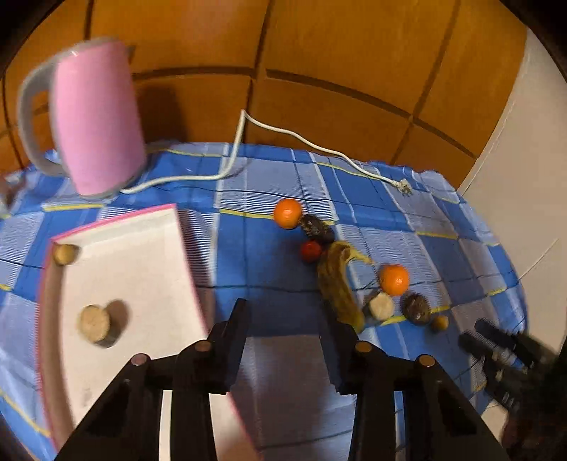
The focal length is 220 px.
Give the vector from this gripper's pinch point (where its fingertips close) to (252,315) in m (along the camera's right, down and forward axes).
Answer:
(-0.028, 0.030, 0.071)

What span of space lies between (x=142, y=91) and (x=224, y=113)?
0.188m

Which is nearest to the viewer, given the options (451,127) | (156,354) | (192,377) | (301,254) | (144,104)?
(192,377)

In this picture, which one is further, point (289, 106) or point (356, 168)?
point (356, 168)

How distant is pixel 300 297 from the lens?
0.227 meters

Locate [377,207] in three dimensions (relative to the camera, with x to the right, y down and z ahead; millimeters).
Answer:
(176, -72, 369)

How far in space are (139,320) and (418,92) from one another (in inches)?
26.10

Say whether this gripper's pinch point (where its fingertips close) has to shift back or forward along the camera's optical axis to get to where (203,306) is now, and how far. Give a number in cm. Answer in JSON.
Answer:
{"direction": "forward", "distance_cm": 6.6}

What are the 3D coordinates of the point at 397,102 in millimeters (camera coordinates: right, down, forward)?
(271, -338, 374)

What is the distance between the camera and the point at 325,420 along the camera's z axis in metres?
0.146

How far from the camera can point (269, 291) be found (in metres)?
0.222

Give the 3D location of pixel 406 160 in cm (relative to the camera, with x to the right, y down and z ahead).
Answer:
(35.1, -24.5, 50.7)

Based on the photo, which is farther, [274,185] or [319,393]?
[274,185]

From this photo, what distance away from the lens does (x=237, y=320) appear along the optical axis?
9.8 cm

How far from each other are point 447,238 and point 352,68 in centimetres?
41.3

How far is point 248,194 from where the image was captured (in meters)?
0.310

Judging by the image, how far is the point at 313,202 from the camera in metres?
0.338

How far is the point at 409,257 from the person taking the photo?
311 millimetres

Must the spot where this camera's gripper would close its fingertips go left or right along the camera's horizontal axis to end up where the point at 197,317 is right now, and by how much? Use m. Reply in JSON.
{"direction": "left", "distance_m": 0.067}

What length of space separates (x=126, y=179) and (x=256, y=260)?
0.239 meters

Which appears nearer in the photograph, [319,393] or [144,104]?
[319,393]

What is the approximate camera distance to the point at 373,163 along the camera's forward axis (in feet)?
1.648

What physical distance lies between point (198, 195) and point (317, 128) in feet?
1.009

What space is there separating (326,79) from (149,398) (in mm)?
499

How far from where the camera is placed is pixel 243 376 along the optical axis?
0.162 metres

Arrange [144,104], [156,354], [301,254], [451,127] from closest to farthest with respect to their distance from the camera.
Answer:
1. [156,354]
2. [301,254]
3. [144,104]
4. [451,127]

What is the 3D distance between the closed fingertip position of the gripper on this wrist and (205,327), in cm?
7.2
